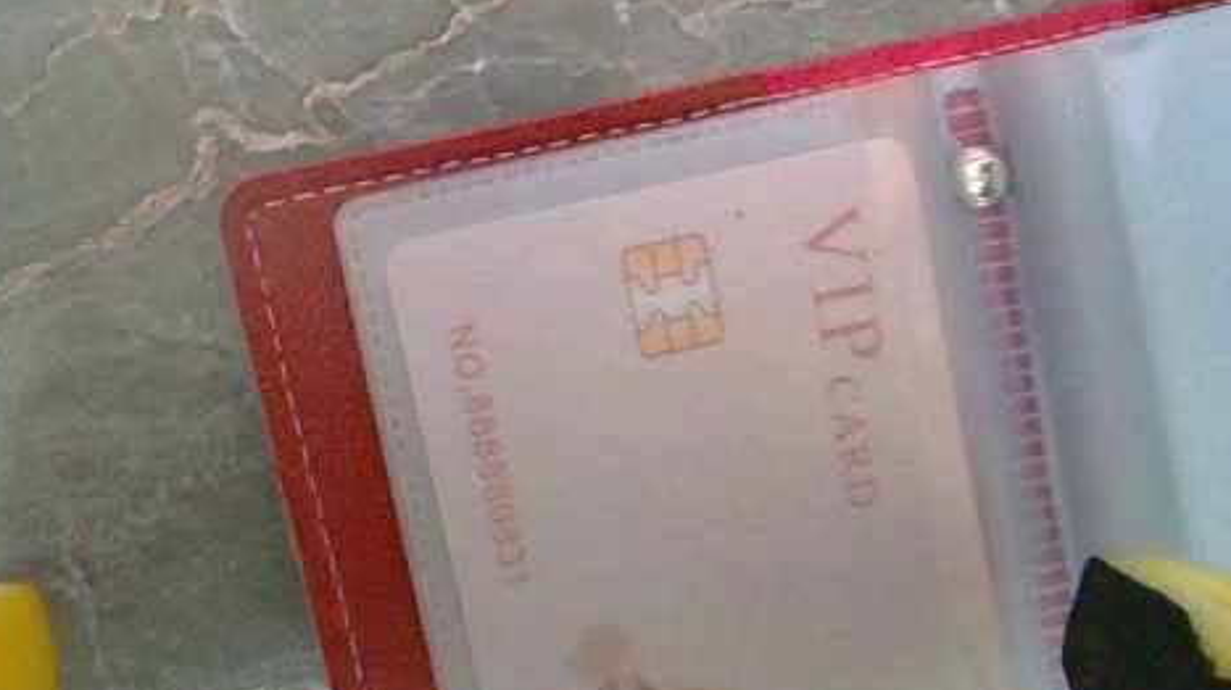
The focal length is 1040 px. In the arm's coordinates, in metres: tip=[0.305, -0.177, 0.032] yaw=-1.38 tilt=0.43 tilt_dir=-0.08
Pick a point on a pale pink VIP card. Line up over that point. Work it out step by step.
Pale pink VIP card: at (744, 488)
Spot straight below the gripper: (544, 566)
Offset right in the image ≈ 0.020 m
Offset up in the image ≈ 0.007 m
Image right, in the arm's axes = (cos(yaw), sin(yaw)) = (cos(-1.38), sin(-1.38)) = (0.190, -0.982)
Image up, in the arm's axes = (-sin(yaw), cos(yaw)) = (0.982, 0.190)
Move = offset right × image right + offset up × image up = 0.020 × (0.190, -0.982) + 0.007 × (0.982, 0.190) = (0.011, -0.018) m
Goal = tip + move = (0.305, -0.177) + (0.011, -0.018) = (0.316, -0.195) m
Distance to move = √(0.011² + (-0.018)²) = 0.021 m
Lined up before the move (within 0.02 m)? 0.021 ≥ 0.02, so no
